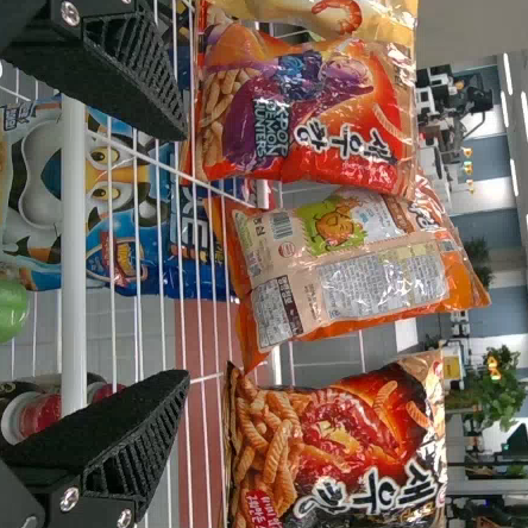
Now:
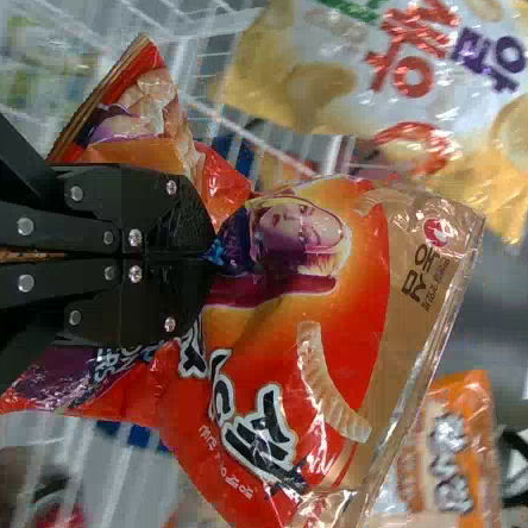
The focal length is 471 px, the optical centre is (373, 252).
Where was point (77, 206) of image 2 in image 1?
moved
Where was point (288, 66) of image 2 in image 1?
out of view
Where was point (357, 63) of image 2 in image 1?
out of view
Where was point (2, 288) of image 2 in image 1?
on the gripper
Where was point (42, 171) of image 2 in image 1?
on the gripper
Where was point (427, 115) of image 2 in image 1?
out of view
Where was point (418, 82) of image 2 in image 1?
out of view
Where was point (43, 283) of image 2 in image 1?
on the gripper
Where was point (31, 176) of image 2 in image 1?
on the gripper
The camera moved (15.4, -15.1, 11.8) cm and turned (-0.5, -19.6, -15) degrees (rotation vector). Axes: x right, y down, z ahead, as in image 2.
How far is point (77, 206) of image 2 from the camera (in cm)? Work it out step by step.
In image 1: it moved, so can't triangulate
Depth by eye ≈ 11.1 cm
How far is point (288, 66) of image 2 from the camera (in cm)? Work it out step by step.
In image 1: out of view, so can't triangulate
Depth by eye ≈ 31.4 cm
